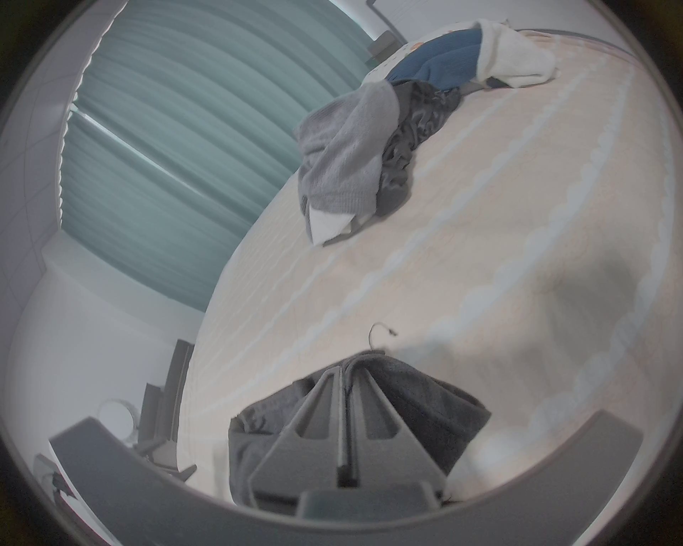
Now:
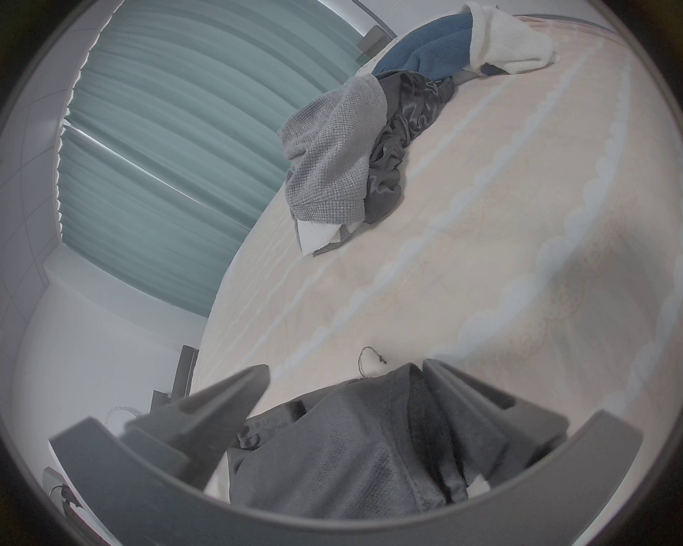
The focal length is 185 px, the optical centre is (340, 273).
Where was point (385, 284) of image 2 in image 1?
[394, 268]
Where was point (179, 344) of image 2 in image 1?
[174, 338]
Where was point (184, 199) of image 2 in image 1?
[187, 191]
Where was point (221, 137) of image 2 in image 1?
[227, 131]
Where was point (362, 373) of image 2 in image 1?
[372, 347]
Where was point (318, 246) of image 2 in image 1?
[329, 236]
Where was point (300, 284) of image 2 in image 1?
[309, 272]
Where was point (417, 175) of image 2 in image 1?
[424, 176]
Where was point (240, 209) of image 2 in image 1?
[242, 204]
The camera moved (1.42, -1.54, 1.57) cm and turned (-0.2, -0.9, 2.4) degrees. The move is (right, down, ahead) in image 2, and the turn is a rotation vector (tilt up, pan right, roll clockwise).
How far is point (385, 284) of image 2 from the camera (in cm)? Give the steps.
In image 1: (394, 268)
Lens distortion: small
With the camera's turn undone = (394, 268) rotated by (0.2, 0.9, -2.4) degrees = (397, 265)
Disparity in y = 265 − 284 = -19 px
Pixels from centre = 265 − 273 = -8 px
Depth = (focal length × move down − pixels from centre × move ahead) / disparity = (185 × (-1.54) − (-8) × 1.57) / (-19) = (-284.9 − (-12.56)) / (-19) = -272.34 / (-19) = 14.3 cm
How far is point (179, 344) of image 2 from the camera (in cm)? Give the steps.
In image 1: (174, 338)
Lens distortion: too large to triangulate
Depth by eye ≈ 174.5 cm
